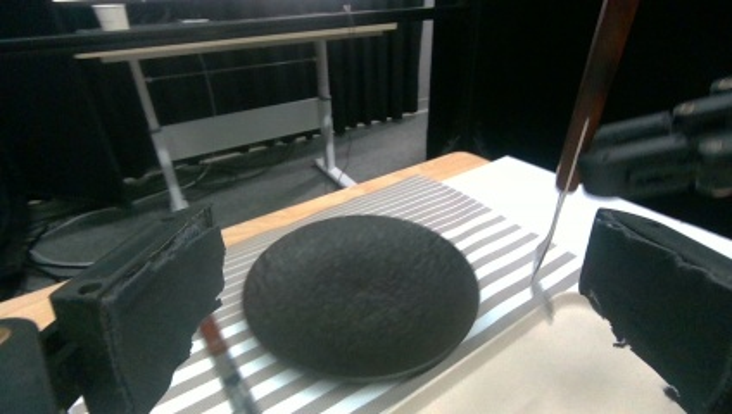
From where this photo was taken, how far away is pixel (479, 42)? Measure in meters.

~1.324 m

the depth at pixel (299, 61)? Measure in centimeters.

~200.6 cm

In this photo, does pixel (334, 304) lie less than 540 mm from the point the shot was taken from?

Yes

